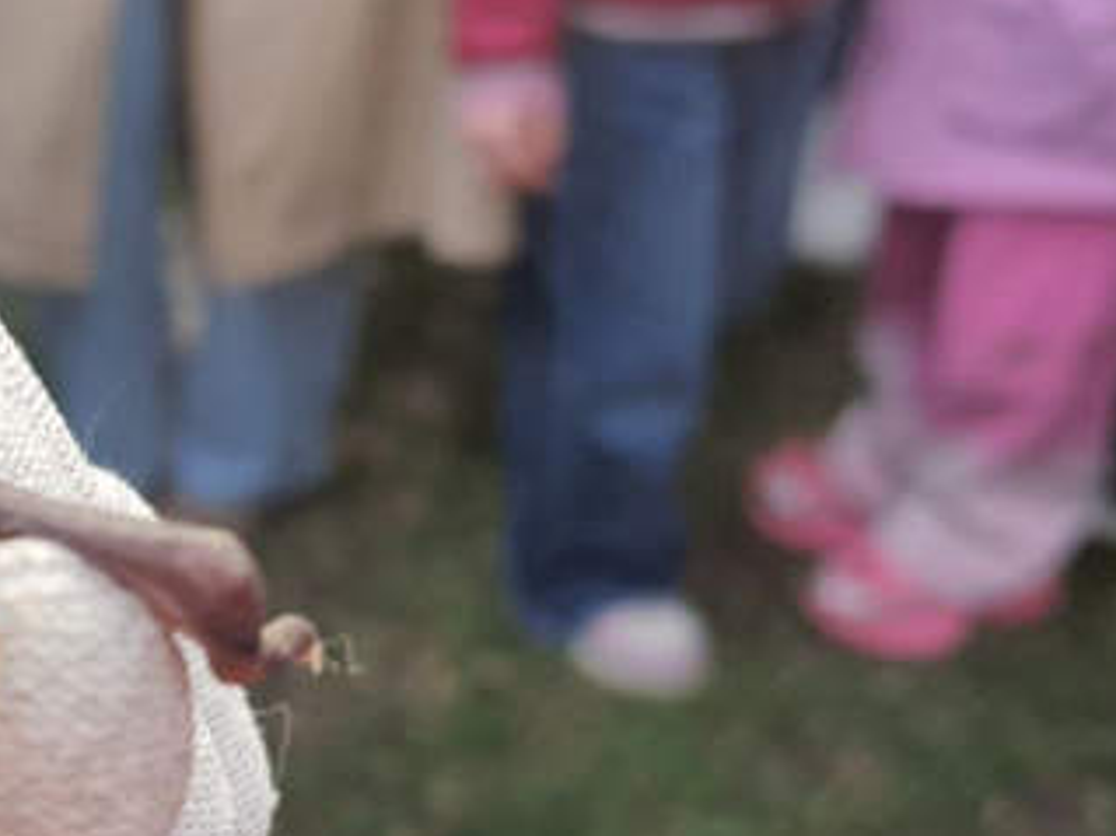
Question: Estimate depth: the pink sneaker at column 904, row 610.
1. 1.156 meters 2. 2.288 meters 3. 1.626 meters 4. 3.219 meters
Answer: 2. 2.288 meters

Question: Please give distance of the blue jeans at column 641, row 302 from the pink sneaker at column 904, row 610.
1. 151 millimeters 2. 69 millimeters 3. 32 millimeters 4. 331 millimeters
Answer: 4. 331 millimeters

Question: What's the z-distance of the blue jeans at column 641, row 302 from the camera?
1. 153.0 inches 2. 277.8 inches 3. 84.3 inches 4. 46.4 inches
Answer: 3. 84.3 inches

